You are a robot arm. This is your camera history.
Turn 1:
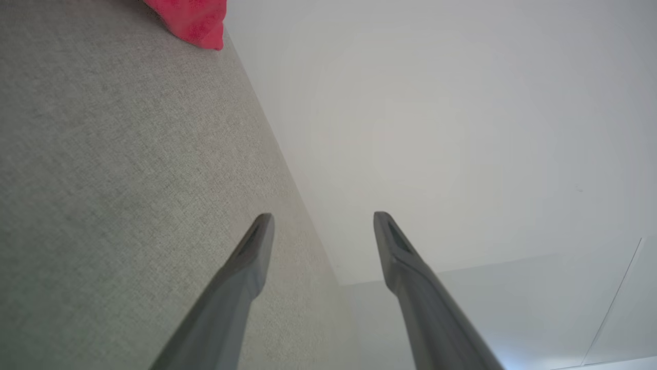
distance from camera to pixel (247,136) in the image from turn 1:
30 centimetres
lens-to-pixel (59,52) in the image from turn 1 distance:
12 centimetres
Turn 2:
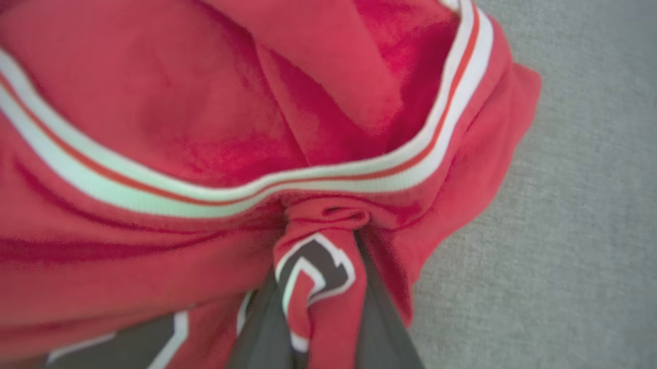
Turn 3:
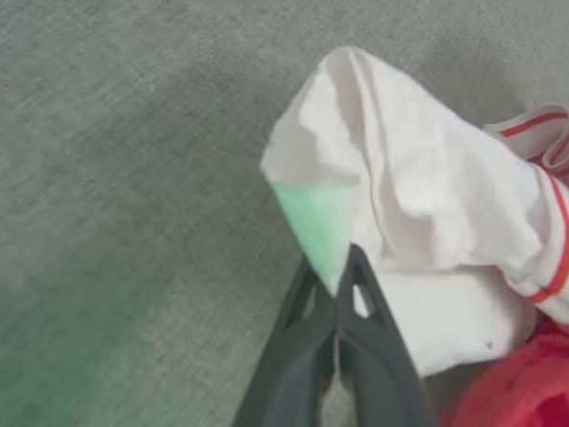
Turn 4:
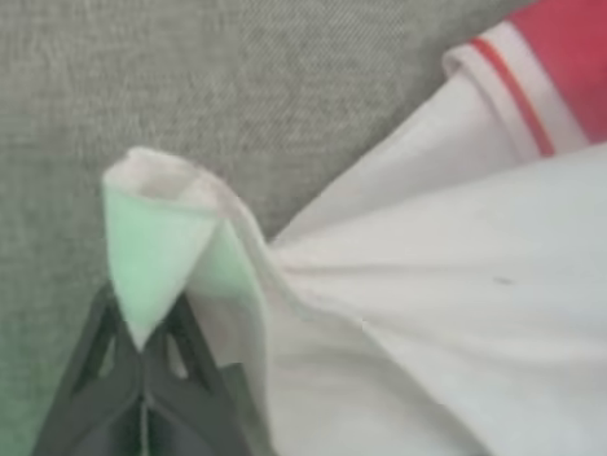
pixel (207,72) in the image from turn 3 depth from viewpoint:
16 centimetres
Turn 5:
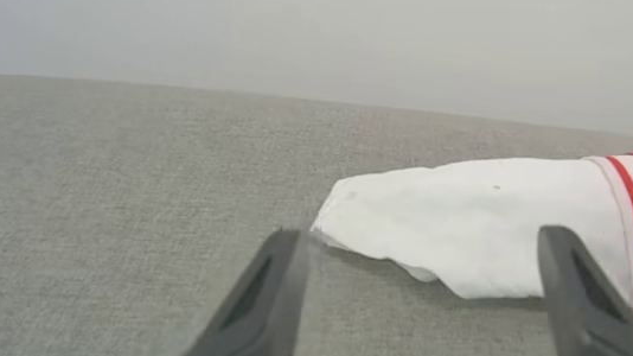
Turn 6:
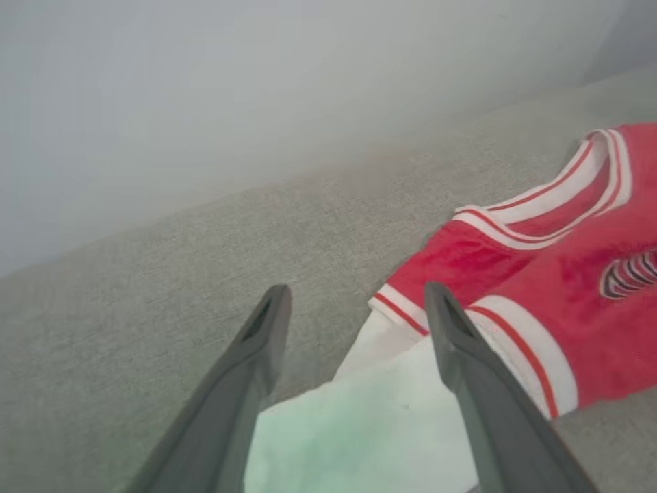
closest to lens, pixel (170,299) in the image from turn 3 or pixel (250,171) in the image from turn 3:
pixel (170,299) in the image from turn 3
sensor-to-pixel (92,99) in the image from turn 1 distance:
14 centimetres
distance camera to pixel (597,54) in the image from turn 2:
12 centimetres
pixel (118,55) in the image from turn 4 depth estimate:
13 centimetres
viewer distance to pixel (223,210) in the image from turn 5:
27 centimetres
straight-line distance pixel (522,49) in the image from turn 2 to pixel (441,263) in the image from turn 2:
11 centimetres
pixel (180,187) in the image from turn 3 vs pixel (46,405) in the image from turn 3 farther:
pixel (180,187) in the image from turn 3
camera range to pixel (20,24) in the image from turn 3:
13 centimetres
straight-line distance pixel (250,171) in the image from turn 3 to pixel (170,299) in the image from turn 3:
5 centimetres
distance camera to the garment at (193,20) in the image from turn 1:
20 centimetres
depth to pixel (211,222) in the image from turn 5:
26 centimetres
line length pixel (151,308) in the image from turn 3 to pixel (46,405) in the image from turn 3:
3 centimetres
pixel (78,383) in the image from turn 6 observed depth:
19 centimetres
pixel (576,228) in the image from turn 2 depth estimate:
10 centimetres
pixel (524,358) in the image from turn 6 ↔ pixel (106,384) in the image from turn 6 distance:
21 centimetres
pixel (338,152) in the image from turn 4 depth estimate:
15 centimetres
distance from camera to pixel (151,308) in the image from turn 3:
13 centimetres
